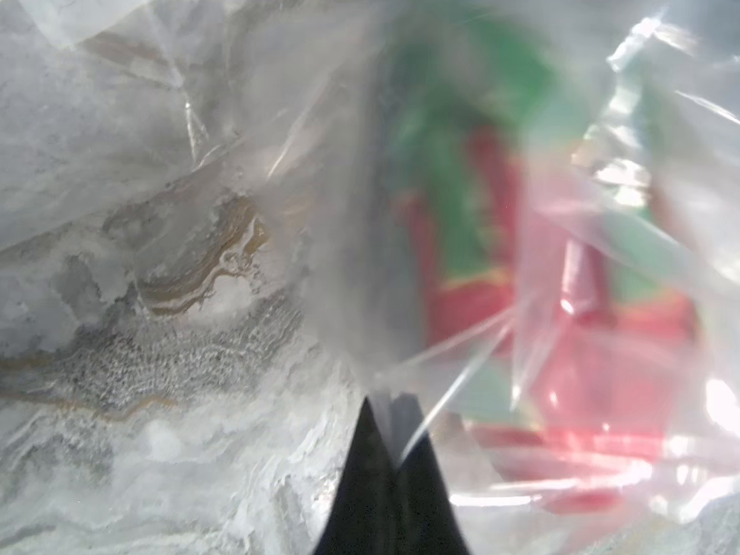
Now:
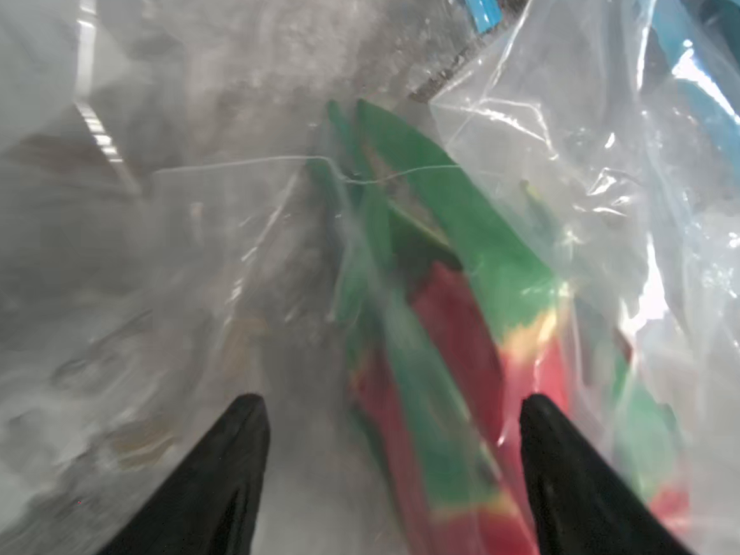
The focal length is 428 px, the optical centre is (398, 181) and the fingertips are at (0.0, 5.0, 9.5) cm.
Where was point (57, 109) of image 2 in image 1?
[123, 13]
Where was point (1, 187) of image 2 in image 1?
[79, 69]
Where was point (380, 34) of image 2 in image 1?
out of view
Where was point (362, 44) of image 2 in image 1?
out of view
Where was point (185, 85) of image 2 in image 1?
[223, 4]
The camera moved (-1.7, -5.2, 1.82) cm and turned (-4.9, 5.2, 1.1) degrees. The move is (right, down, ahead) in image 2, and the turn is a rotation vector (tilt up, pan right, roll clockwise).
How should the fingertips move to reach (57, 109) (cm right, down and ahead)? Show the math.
Match in image 1: (123, 13)
Lens distortion: small
Without the rotation = (123, 13) rotated by (4.9, -5.2, -1.1) degrees = (48, -38)
Disparity in y = -38 - 109 = -147 px
Pixels from centre = -38 - 181 = -219 px
Depth = (focal length * move down - pixels from centre * move ahead) / disparity = (428 * (-5.2) - (-219) * 1.82) / (-147) = (-2225.6 - (-398.58)) / (-147) = -1827.02 / (-147) = 12.4 cm
Right of the camera ~ -9.9 cm
Down from the camera ~ -1.9 cm
From the fingertips = (right, down, depth) - fingertips = (-9.9, -1.9, 12.4) - (0.0, 5.0, 9.5) = (-9.9, -6.9, 2.9) cm
Between the fingers? no
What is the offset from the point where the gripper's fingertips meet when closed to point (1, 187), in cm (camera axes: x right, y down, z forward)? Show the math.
Match in image 1: (79, 69)
Lens distortion: small
Without the rotation = (79, 69) rotated by (4.9, -5.2, -1.1) degrees = (1, 26)
Disparity in y = 26 - 187 = -161 px
Pixels from centre = 26 - 181 = -155 px
Depth = (focal length * move down - pixels from centre * move ahead) / disparity = (428 * (-5.2) - (-155) * 1.82) / (-161) = (-2225.6 - (-282.1)) / (-161) = -1943.5 / (-161) = 12.1 cm
Right of the camera = (x - centre x) * depth / focal length = (1 - 398) * 12.1 / 428 = -11.2 cm
Down from the camera = (y - centre y) * depth / focal length = (187 - 181) * 12.1 / 428 = 0.2 cm
From the fingertips = (right, down, depth) - fingertips = (-11.2, 0.2, 12.1) - (0.0, 5.0, 9.5) = (-11.2, -4.8, 2.6) cm
Between the fingers? no
